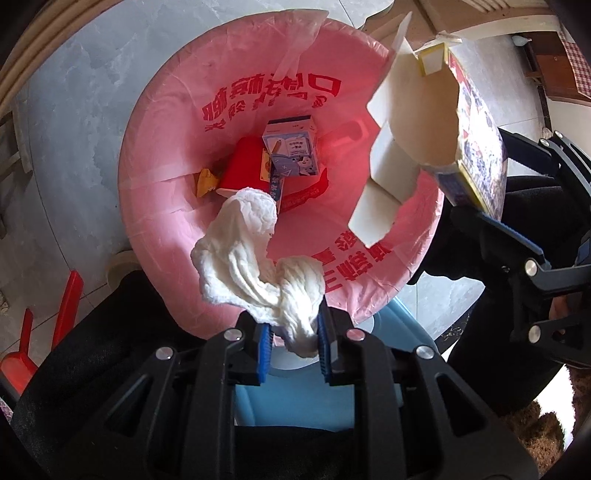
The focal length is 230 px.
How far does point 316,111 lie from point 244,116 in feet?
0.290

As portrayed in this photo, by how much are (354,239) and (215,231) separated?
0.612ft

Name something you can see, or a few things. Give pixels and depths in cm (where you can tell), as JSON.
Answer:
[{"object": "pink bag", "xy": [177, 147], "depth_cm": 16.2}, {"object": "blue plastic stool", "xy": [306, 395], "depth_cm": 24.4}, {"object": "small blue-white carton", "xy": [291, 147], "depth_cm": 28.9}, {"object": "red dustpan", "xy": [20, 370]}, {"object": "yellow wrapper", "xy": [205, 181], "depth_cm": 27.6}, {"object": "crumpled white tissue", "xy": [243, 258], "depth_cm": 9.1}]

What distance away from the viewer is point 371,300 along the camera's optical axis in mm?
191

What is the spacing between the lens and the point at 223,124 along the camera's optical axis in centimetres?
22.6

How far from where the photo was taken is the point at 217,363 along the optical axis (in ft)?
0.201

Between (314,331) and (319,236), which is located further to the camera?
(319,236)

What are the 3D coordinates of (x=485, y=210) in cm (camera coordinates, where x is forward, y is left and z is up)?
(7.8, -8.9, 1.3)

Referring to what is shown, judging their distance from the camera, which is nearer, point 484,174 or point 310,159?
point 484,174

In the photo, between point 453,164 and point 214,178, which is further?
point 214,178

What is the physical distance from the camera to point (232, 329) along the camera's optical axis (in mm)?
81

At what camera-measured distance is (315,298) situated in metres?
0.096

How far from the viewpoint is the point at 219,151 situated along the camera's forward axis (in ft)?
0.912

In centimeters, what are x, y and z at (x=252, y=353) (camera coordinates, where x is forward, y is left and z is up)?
(7.2, 1.6, -4.2)

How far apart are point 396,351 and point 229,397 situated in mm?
60

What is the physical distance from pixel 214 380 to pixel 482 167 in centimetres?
12.8

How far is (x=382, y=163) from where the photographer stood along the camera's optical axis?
73 mm

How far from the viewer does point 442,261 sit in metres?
0.256
